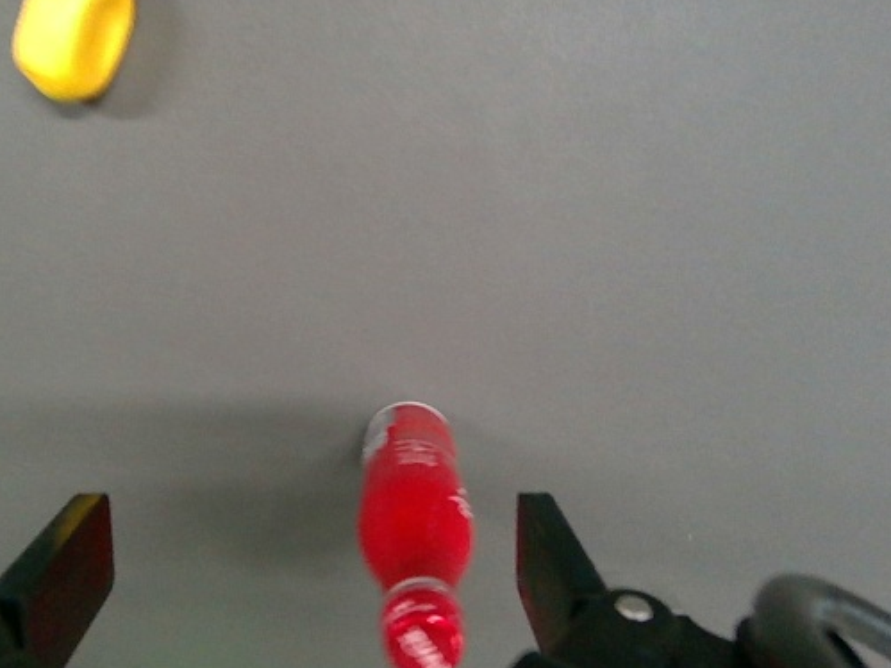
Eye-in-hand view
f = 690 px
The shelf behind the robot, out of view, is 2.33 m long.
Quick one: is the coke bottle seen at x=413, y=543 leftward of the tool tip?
no
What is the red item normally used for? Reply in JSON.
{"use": "holding a drink"}
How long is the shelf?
2.33 m
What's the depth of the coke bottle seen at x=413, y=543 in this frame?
roughly 26.1 cm
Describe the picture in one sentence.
A red bottle with white lettering is between the open dark jaws of a gripper over a plain grey surface, with a yellow object at the top left.
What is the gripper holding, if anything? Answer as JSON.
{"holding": null}
